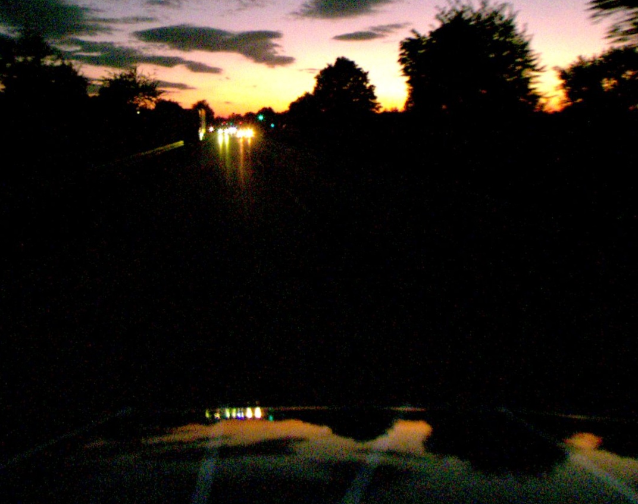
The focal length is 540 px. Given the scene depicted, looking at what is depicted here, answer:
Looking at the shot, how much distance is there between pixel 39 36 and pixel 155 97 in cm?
2589

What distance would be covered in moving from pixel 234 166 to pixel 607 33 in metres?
22.3

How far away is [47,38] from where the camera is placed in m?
47.8

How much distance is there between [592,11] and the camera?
29.1 meters

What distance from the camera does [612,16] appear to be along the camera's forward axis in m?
28.4

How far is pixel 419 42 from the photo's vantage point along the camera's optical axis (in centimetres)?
5109

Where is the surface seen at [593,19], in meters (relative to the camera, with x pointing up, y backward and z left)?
(12.44, -29.45, -13.98)

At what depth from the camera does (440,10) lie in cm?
4262

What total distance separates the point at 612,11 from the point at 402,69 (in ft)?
75.6

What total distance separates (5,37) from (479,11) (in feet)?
143

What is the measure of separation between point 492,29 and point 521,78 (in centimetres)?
470

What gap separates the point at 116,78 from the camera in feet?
225

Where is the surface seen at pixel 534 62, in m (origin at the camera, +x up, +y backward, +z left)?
(14.95, -43.28, -16.06)

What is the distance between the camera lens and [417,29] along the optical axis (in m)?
50.3

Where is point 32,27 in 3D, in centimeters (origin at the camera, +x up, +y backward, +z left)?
(2176, -4621, 2856)

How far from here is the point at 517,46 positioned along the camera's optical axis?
4409 cm

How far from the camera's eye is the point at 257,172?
19.0m
